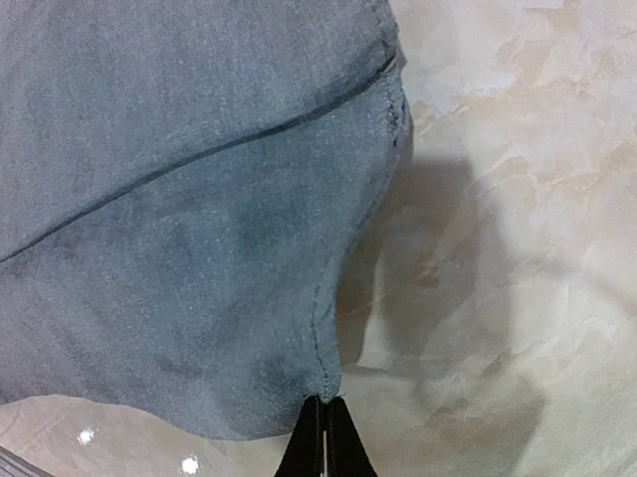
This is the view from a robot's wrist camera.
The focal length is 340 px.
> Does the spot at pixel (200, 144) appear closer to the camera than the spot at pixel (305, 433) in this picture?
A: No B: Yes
A
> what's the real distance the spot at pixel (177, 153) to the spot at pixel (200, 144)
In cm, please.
0.9 centimetres
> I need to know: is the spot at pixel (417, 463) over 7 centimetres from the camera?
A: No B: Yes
B
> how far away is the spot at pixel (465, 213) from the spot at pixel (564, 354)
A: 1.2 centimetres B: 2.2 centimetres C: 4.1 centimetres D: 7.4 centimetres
D
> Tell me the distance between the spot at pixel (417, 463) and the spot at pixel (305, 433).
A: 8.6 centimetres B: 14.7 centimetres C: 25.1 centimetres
A
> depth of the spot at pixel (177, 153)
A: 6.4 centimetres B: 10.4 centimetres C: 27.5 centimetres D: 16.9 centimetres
B
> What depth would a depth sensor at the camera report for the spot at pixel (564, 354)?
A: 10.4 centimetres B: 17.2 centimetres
A
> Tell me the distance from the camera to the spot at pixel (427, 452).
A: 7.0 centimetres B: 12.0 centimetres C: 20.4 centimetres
B
